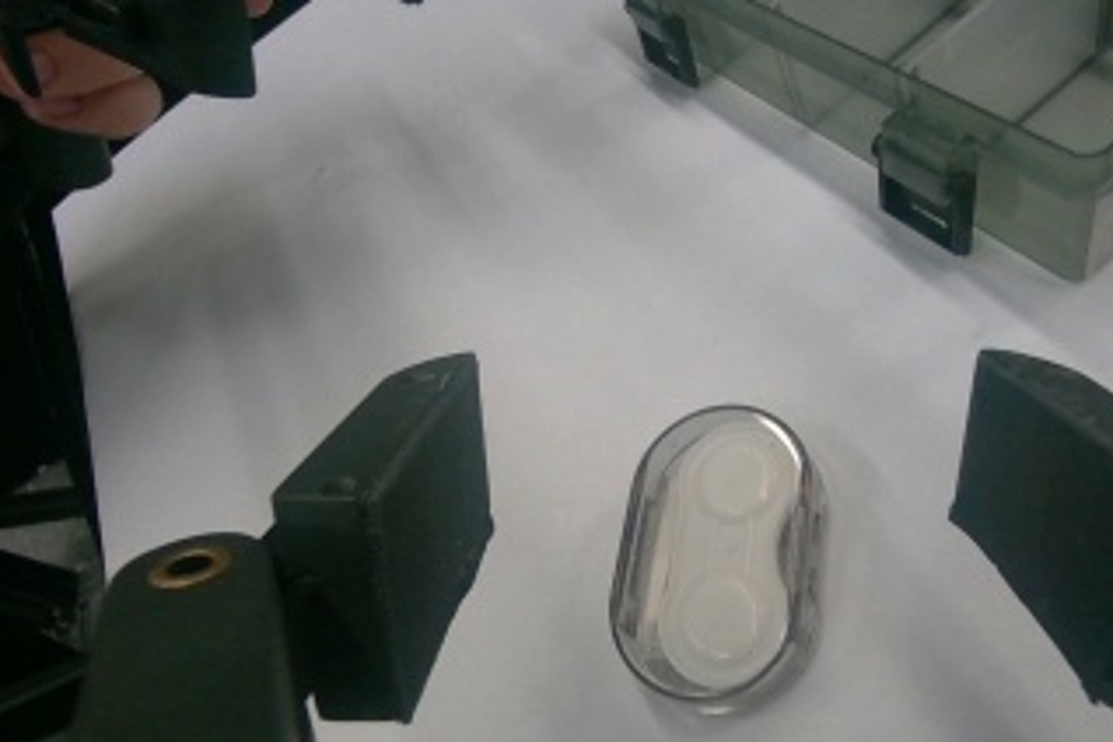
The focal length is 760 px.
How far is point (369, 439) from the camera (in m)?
0.08
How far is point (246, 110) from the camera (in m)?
0.38
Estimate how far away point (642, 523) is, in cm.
16.5
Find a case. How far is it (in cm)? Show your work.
Position in the image: (719, 558)
Edges: (710, 712), (724, 408)
Size in the image = √((724 - 710)² + (712 - 408)²) = 304 px
True size ≈ 6.3 cm
Depth = focal length · true size / size in the image = 760 · 6.3 / 304 = 15.8 cm
